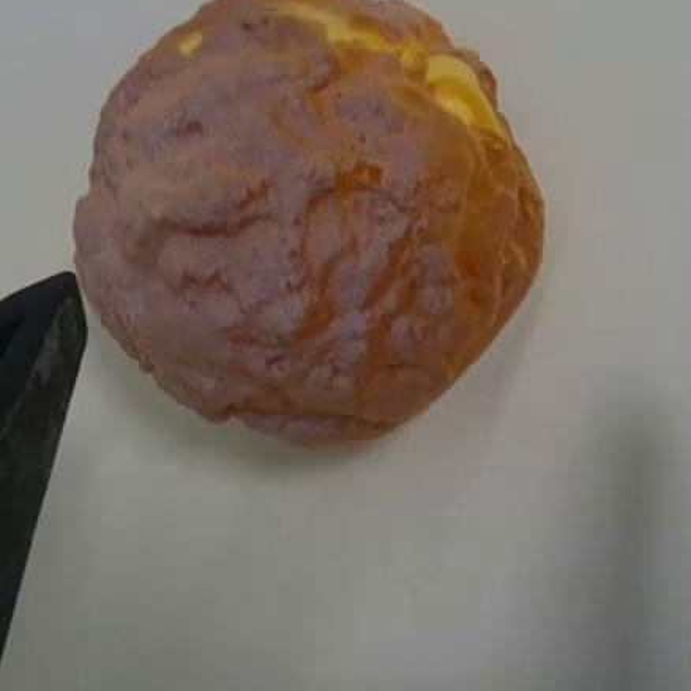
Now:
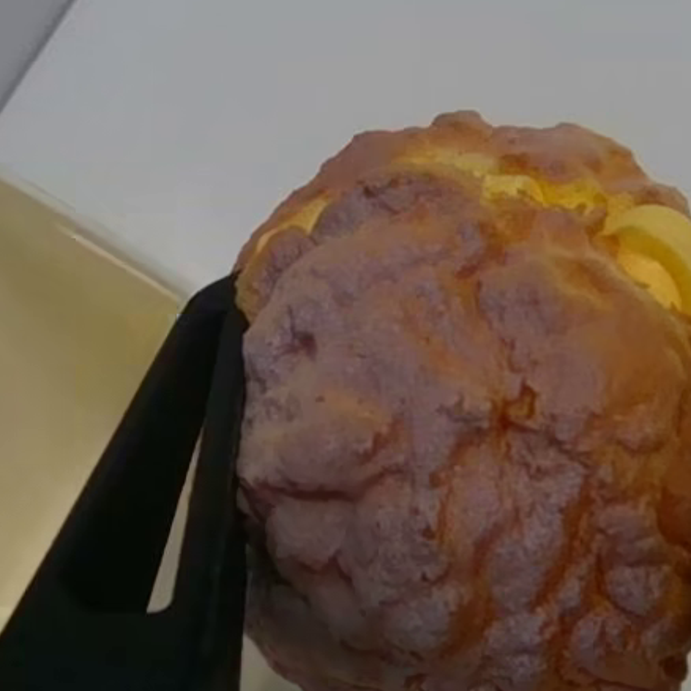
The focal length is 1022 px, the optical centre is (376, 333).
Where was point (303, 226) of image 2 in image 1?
moved
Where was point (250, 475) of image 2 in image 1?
on the gripper
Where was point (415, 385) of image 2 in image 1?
moved
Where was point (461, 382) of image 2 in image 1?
moved
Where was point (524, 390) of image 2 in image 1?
moved
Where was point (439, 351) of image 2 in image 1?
moved
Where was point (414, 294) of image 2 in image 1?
moved
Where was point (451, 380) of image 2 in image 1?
moved
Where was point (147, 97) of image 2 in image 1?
out of view
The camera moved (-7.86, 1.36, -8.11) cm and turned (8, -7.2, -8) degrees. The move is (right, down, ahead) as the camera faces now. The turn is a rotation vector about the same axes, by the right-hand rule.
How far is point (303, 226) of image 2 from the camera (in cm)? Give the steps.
Match in image 1: it moved, so can't triangulate
Depth ≈ 11.7 cm
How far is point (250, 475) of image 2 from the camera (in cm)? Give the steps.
Match in image 1: it moves with the camera, so can't triangulate
Depth ≈ 10.1 cm
